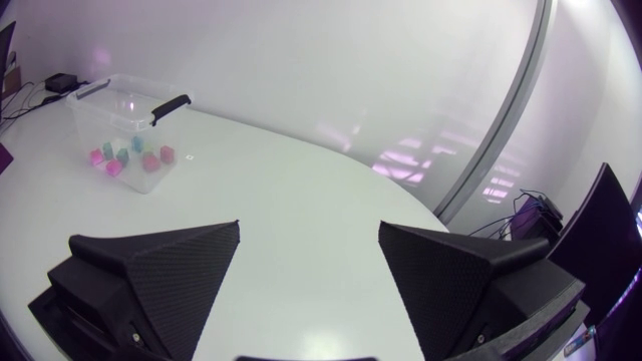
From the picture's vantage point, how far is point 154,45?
58.9 centimetres

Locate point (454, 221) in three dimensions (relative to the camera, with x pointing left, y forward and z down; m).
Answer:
(-0.750, 1.009, 0.274)

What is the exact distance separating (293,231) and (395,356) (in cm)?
31.7

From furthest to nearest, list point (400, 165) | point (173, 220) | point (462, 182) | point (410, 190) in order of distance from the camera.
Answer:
point (410, 190)
point (400, 165)
point (462, 182)
point (173, 220)

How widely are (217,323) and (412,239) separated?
313 millimetres

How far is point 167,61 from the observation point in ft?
2.06

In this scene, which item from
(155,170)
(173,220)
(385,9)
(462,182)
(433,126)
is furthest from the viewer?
(433,126)

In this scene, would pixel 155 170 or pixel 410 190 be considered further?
pixel 410 190

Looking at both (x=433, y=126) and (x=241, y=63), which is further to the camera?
(x=433, y=126)

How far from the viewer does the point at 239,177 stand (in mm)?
523

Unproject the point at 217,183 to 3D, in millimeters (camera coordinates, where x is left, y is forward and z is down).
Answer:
(213, 483, 31)

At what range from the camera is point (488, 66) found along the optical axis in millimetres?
589

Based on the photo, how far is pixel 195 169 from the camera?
0.49 metres

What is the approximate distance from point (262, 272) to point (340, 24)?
664 millimetres

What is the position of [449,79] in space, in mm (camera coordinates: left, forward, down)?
(-476, 641, -309)

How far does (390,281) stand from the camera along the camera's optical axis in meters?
0.41

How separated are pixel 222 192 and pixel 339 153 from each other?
446 millimetres

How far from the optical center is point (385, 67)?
643 millimetres

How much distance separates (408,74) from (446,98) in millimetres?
176

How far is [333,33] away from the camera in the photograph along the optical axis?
0.59 meters

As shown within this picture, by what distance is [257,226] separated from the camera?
0.43m
